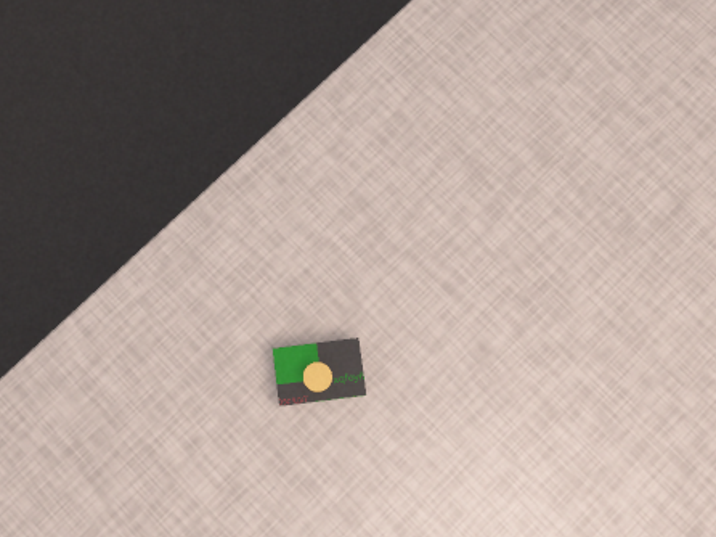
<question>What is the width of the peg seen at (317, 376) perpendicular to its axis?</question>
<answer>21 mm.</answer>
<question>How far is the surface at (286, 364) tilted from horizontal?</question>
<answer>0 degrees.</answer>
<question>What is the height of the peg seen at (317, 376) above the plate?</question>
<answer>9 mm.</answer>
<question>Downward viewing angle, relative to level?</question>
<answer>79 degrees.</answer>
